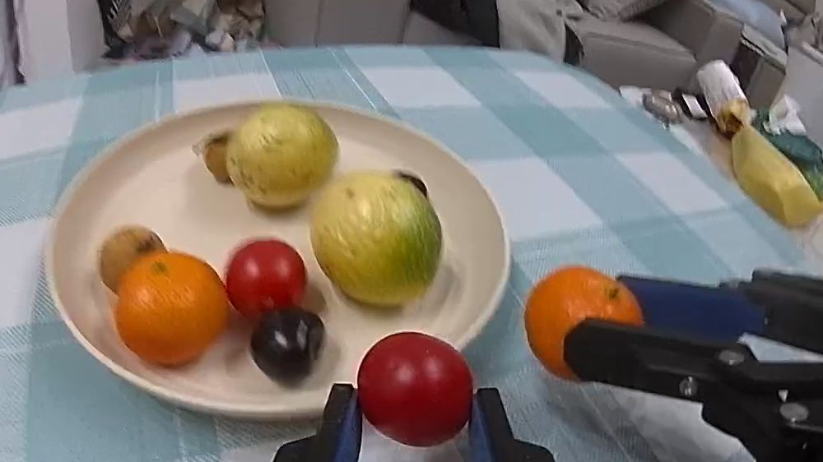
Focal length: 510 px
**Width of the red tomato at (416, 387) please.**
Around 2.7 centimeters.

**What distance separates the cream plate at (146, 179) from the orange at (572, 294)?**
Around 20.5 centimeters.

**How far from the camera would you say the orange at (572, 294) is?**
Around 15.1 centimeters.

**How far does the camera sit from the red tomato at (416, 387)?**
Around 11.1 centimeters.

